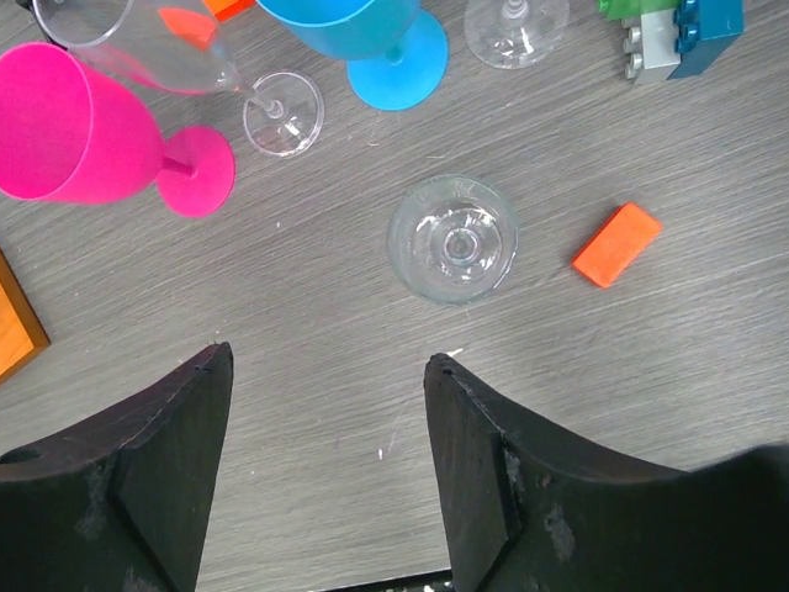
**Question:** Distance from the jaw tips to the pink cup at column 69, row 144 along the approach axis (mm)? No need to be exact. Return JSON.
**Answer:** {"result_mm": 205}

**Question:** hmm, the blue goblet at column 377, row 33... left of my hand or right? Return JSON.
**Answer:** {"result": "right"}

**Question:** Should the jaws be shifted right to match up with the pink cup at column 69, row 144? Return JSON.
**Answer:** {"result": false}

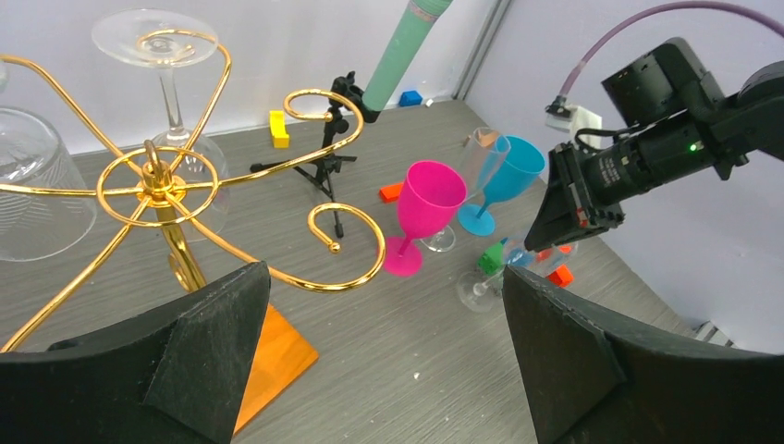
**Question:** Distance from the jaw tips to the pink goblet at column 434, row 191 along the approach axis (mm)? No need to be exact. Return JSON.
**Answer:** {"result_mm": 309}

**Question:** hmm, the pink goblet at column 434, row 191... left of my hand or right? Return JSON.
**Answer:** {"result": "right"}

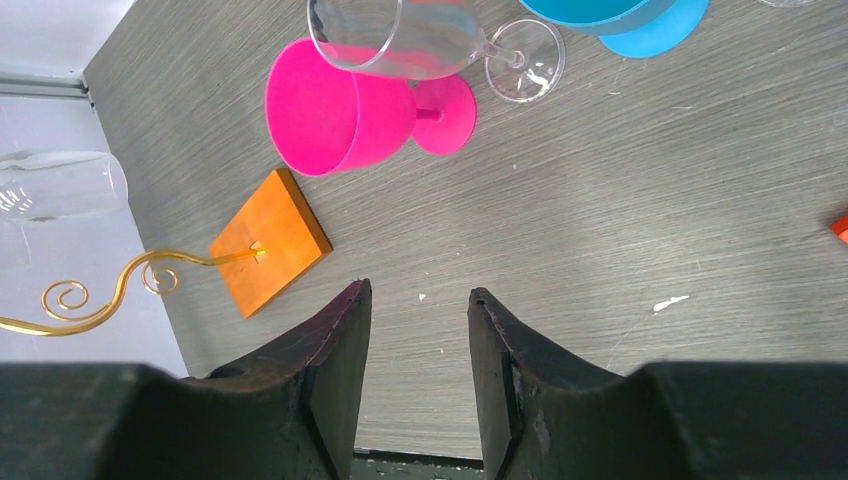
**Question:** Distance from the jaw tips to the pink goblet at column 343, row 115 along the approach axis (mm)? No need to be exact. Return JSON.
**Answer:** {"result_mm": 189}

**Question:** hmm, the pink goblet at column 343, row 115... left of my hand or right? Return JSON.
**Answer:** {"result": "left"}

